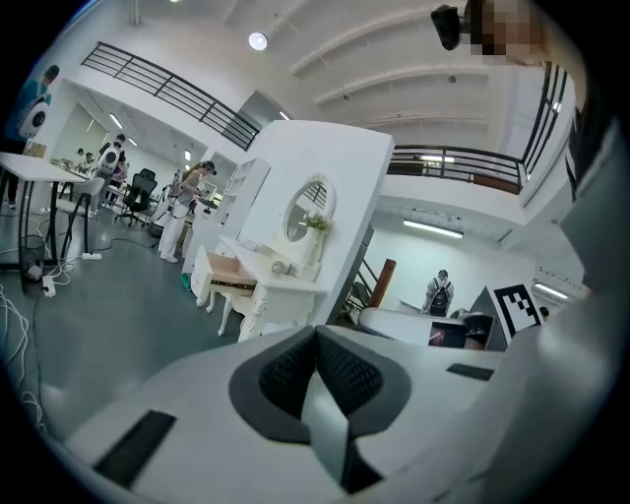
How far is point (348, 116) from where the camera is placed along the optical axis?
401.5cm

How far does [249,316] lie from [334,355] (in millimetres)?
664

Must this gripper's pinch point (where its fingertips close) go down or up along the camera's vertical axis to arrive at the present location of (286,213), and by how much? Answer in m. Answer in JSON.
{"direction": "up", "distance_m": 0.392}

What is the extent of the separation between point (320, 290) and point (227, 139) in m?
4.58

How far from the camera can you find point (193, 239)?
1587 millimetres

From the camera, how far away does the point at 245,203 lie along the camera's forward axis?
194.9 centimetres

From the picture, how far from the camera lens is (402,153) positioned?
8.346ft

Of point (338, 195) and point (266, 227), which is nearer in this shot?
point (338, 195)

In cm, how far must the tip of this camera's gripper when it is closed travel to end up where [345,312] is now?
225.8

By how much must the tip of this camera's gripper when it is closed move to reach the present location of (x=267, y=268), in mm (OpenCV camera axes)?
(-271, 59, 718)

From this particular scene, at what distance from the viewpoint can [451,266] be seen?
7.712 feet

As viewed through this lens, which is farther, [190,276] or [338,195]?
[190,276]

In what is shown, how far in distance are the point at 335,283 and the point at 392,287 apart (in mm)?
2666

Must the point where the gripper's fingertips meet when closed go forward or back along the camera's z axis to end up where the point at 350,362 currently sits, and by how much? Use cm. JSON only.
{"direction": "back", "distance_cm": 4.2}

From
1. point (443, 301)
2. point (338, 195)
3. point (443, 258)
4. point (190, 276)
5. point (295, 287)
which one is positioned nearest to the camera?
point (295, 287)

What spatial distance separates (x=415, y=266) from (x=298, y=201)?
284.4 centimetres

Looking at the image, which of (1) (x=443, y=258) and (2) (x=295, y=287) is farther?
(1) (x=443, y=258)

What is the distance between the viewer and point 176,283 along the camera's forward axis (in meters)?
1.35

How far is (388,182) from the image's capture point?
2.53 m

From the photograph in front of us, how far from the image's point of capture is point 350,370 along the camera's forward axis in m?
0.07

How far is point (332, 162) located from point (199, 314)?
185.4cm

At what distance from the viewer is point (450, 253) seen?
2.41 metres

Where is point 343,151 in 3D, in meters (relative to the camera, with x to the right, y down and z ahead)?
(0.273, -0.889, 1.193)

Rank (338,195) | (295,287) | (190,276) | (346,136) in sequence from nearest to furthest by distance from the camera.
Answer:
(295,287) < (338,195) < (346,136) < (190,276)

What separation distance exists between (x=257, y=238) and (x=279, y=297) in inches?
44.95

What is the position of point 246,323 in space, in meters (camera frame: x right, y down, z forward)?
(-0.310, 0.349, 0.617)

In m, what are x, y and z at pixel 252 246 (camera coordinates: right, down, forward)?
(-0.487, -0.018, 1.145)
